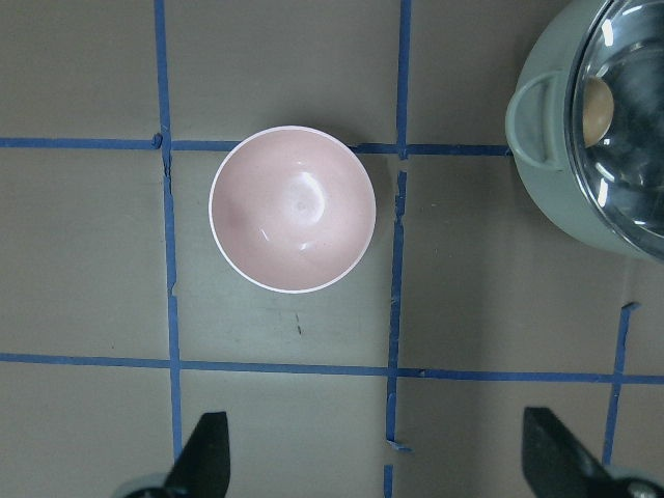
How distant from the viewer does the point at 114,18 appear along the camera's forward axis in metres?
0.467

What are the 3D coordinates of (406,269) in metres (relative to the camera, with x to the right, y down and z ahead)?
(0.074, 0.019, 0.501)

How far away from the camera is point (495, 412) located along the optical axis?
20.67 inches

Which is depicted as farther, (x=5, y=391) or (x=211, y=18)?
(x=5, y=391)

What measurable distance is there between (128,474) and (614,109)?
636 millimetres

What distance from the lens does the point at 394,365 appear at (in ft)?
1.706

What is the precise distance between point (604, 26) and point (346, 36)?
8.86 inches

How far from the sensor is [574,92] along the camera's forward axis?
340 mm

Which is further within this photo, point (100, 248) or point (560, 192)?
point (100, 248)

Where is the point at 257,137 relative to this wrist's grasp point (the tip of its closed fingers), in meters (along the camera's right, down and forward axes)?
(-0.079, -0.155, 0.255)

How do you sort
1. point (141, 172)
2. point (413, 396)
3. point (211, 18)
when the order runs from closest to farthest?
point (211, 18) → point (141, 172) → point (413, 396)

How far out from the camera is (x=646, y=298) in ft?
1.624

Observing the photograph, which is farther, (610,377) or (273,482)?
(273,482)

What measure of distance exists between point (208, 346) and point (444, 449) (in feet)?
0.938

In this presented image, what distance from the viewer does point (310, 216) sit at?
1.606 ft

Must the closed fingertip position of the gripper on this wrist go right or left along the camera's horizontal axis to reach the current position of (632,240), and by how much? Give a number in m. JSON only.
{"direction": "right", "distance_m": 0.208}

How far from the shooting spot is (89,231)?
507 mm

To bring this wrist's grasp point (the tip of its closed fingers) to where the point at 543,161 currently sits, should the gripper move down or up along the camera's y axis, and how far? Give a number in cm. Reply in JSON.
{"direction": "up", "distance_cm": 12.5}

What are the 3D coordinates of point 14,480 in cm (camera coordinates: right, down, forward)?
(-38.0, 27.3, 56.6)

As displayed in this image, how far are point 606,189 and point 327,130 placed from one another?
26.4 cm

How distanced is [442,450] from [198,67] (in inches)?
18.90

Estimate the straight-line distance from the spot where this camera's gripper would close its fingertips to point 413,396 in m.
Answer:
0.386

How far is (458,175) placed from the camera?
48.1 cm

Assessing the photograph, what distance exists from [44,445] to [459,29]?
25.14 inches

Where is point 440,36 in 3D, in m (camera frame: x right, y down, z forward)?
(0.101, -0.204, 0.458)

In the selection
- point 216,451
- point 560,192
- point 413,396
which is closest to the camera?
point 216,451

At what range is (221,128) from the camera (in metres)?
0.483
